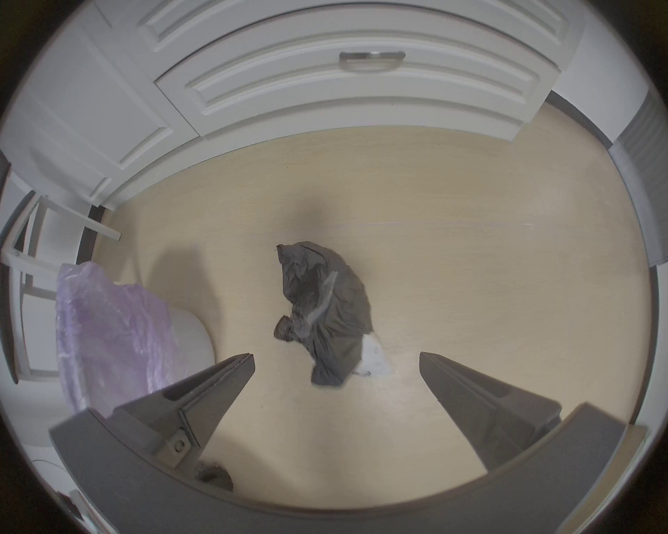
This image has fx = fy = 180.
range to the spot at pixel 399,188:
29.9 centimeters
range to the spot at pixel 390,190:
30.1 centimeters
range to the spot at pixel 347,160:
32.9 centimeters
range to the spot at pixel 291,239:
30.4 centimeters
